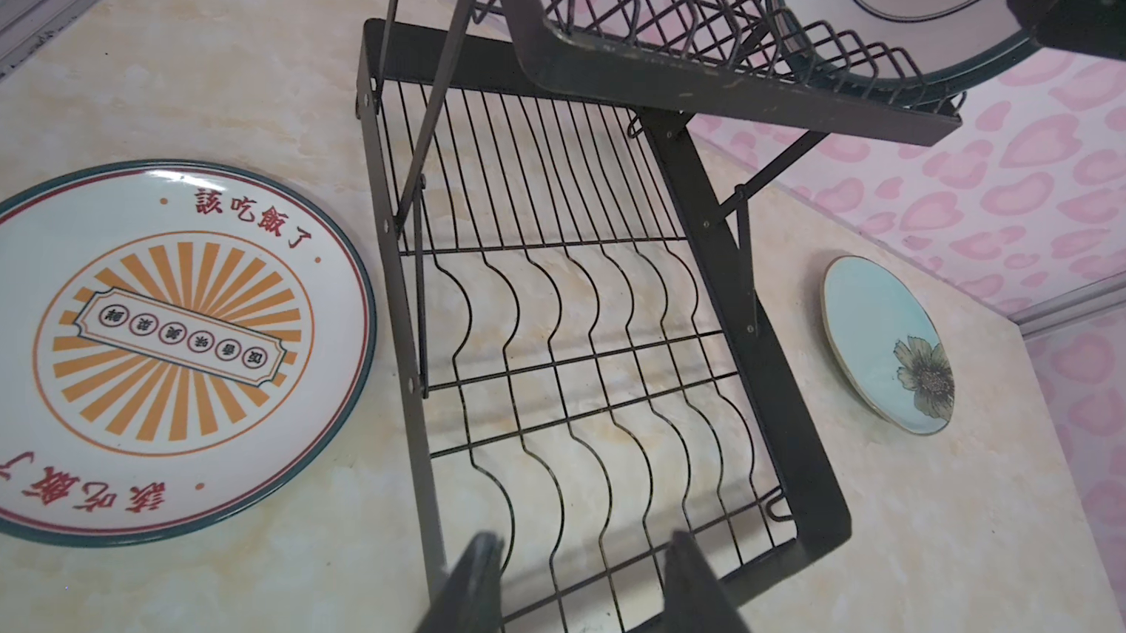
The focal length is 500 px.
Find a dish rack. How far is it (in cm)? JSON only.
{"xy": [609, 420], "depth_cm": 37.0}
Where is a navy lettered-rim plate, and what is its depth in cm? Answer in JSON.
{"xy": [132, 337], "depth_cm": 26.8}
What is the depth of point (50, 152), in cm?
29.4
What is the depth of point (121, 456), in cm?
24.5
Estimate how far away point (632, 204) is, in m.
0.485
